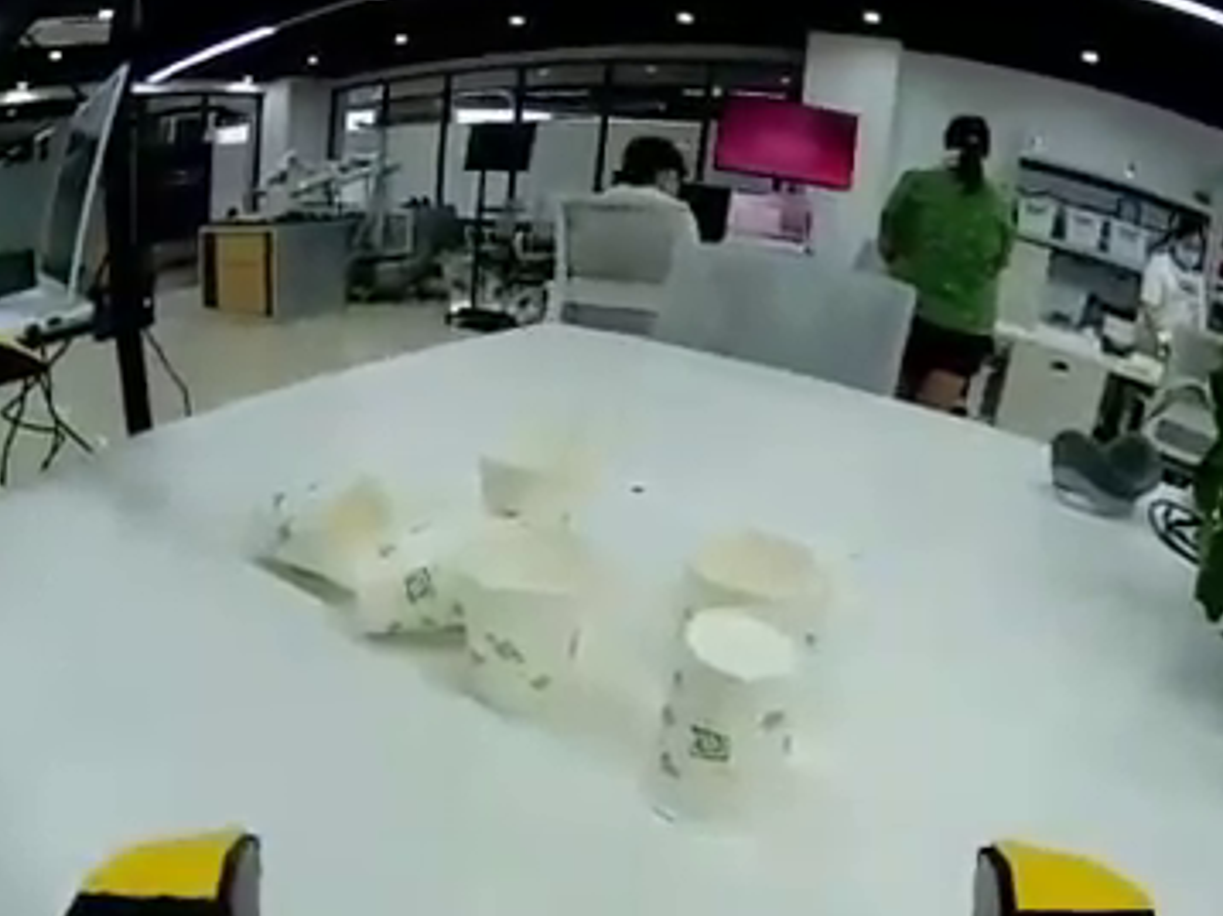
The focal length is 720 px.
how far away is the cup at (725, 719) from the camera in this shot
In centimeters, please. Roughly 28.4 centimeters.
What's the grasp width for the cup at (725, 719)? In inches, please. Around 2.0 inches across.
